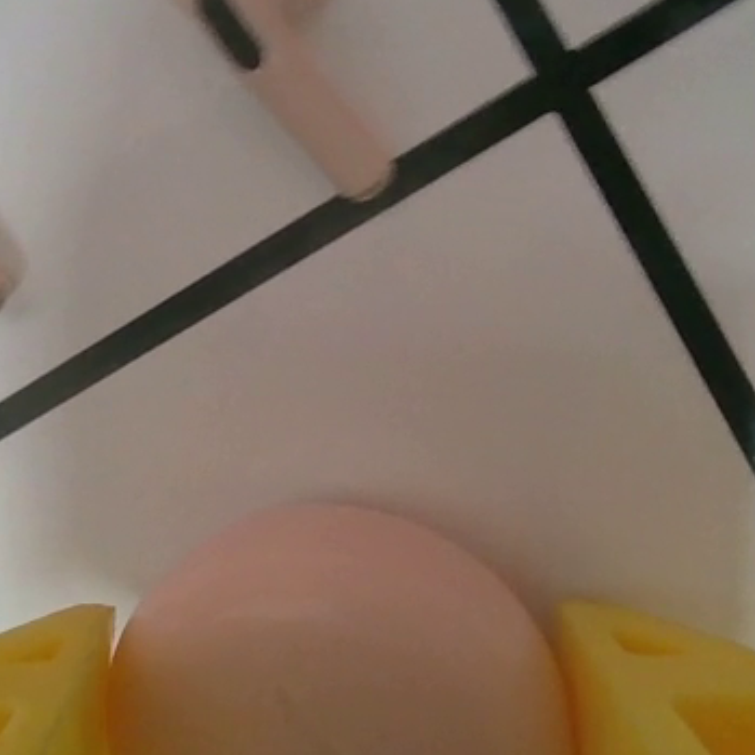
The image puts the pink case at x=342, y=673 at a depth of 0.08 m.
